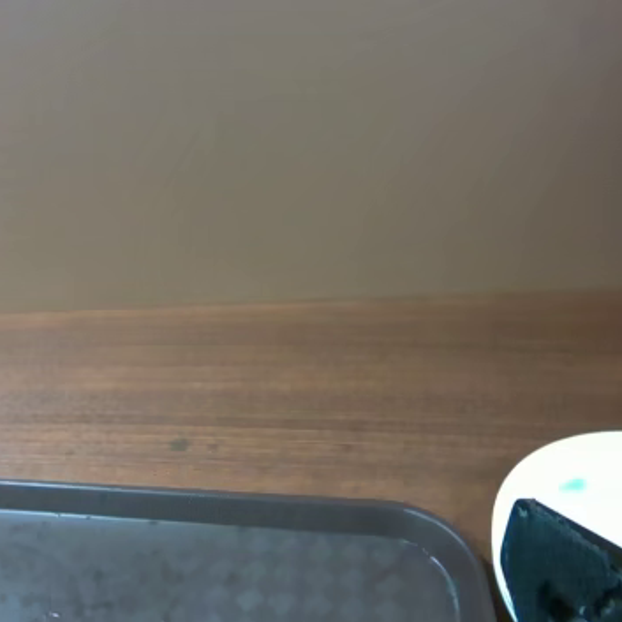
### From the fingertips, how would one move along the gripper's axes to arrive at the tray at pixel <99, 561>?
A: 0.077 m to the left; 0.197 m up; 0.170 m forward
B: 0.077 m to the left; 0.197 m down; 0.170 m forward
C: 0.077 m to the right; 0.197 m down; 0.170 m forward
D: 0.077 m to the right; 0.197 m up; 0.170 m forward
B: 0.077 m to the left; 0.197 m down; 0.170 m forward

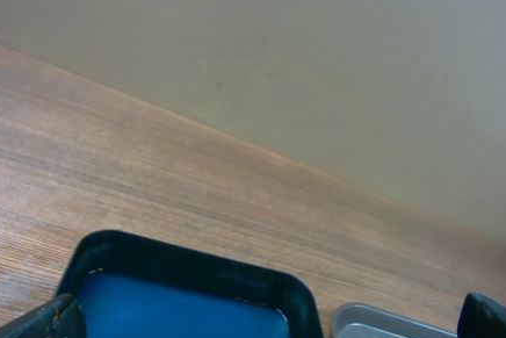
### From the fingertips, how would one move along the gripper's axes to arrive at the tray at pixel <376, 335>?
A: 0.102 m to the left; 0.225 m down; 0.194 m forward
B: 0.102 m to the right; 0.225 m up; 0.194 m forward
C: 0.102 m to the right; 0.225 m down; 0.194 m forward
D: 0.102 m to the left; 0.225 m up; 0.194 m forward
C: 0.102 m to the right; 0.225 m down; 0.194 m forward

